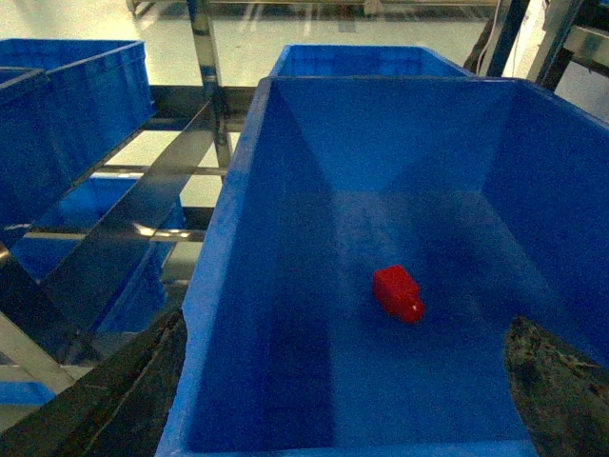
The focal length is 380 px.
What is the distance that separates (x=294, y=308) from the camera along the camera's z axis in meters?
0.403

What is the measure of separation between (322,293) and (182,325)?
329 mm

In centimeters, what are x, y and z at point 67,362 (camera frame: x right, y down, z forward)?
(-23.3, 11.9, 36.4)

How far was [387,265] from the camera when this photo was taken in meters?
0.459

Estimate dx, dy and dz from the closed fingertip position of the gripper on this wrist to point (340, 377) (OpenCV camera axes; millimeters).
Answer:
(17, 101, 238)

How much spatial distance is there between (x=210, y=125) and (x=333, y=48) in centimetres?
34.0

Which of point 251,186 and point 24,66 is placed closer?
point 251,186

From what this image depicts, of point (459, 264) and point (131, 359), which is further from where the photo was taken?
point (459, 264)

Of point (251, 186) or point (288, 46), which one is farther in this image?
point (288, 46)

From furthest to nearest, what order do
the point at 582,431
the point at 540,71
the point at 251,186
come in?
1. the point at 540,71
2. the point at 251,186
3. the point at 582,431

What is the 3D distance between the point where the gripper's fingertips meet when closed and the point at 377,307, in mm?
312

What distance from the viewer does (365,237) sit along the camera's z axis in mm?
504

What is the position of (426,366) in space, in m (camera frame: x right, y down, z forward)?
(0.105, 0.117, 0.347)

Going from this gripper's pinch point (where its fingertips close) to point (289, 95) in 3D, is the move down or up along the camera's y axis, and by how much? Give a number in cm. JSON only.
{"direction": "up", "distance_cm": 21.5}

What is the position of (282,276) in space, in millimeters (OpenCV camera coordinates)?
(-33, 45, 443)

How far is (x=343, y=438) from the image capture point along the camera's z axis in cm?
29.7

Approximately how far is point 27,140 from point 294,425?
0.504m

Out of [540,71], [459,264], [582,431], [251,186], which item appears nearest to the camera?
[582,431]

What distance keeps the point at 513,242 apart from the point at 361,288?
22.6 centimetres

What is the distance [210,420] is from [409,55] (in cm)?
92.9

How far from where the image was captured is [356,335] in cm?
37.4

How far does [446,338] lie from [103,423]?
35.3 centimetres

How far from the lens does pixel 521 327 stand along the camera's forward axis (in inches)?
3.72

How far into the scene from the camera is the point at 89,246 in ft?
1.391

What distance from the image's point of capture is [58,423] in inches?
2.47

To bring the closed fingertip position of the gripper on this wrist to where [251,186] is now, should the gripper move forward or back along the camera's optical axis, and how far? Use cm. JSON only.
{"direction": "forward", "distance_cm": 19.2}

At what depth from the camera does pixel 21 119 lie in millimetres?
494
